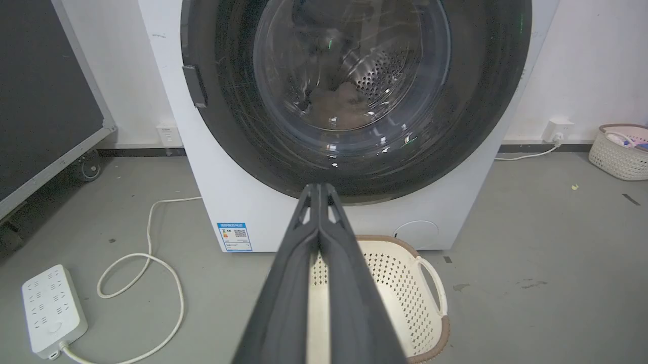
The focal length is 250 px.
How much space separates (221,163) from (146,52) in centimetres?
71.4

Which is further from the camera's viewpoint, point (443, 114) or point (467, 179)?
point (467, 179)

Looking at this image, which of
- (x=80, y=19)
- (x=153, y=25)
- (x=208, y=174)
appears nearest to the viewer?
(x=153, y=25)

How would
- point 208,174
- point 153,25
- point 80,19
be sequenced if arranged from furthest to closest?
point 80,19
point 208,174
point 153,25

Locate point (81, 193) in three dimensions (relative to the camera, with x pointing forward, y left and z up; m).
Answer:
(0.919, 0.934, -0.068)

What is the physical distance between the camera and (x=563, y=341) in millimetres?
488

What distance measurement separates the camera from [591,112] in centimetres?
99.2

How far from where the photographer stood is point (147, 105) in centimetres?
98.3

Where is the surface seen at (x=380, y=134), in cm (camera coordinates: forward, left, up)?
(48.4, -11.4, 8.2)

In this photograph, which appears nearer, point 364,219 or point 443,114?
point 443,114

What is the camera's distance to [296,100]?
0.45 m

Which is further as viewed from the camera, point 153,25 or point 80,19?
point 80,19

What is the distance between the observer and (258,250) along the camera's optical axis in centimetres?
64.4

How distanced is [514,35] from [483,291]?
1.847 feet

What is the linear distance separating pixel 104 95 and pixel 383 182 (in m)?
1.15

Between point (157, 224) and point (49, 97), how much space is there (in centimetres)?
55.0

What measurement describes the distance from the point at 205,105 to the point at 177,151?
0.85m

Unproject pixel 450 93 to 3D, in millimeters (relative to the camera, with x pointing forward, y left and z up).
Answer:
(388, -203, 132)

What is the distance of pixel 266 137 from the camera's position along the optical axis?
1.429 feet

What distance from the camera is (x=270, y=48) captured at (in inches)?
15.39

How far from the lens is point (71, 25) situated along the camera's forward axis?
2.641 feet

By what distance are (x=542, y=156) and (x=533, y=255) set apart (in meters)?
0.65

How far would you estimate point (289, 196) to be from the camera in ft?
1.77
